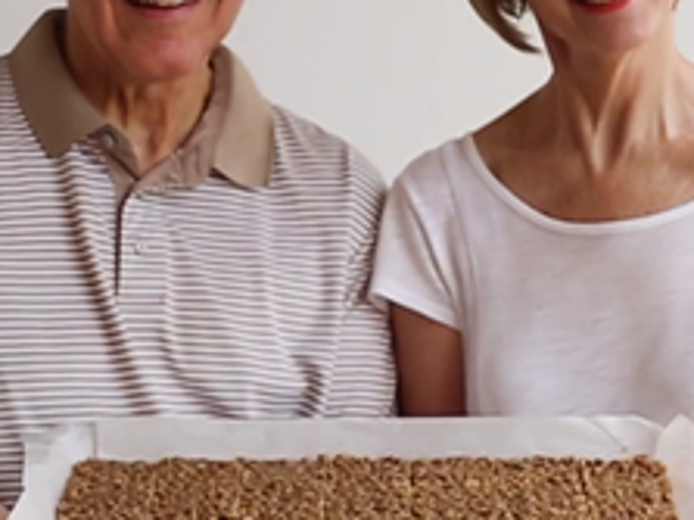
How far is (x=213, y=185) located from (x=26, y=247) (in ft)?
0.69

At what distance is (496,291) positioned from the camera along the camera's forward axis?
6.25 ft

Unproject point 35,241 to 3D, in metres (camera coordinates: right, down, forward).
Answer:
(-0.32, -0.02, 1.90)

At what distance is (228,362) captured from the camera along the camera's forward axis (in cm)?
192

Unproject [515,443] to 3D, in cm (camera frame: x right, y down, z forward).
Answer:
(16, 18, 182)

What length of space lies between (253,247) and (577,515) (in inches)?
19.9

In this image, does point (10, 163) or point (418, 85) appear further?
point (418, 85)

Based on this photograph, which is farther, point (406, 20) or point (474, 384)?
point (406, 20)

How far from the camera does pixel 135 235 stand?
6.25ft

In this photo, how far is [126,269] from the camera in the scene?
1892 millimetres

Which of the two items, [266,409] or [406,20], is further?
[406,20]

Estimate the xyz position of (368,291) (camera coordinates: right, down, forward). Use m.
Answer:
(0.02, 0.03, 2.01)

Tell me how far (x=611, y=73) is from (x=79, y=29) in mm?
559

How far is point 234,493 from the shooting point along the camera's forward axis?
1.72 meters

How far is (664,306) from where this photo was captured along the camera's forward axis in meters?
1.83

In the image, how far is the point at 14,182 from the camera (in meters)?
1.91

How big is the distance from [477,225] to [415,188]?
10 centimetres

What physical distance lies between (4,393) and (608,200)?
64 centimetres

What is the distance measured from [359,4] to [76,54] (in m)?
1.09

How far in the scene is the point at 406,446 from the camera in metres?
1.85

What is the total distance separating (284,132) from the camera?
2.06m
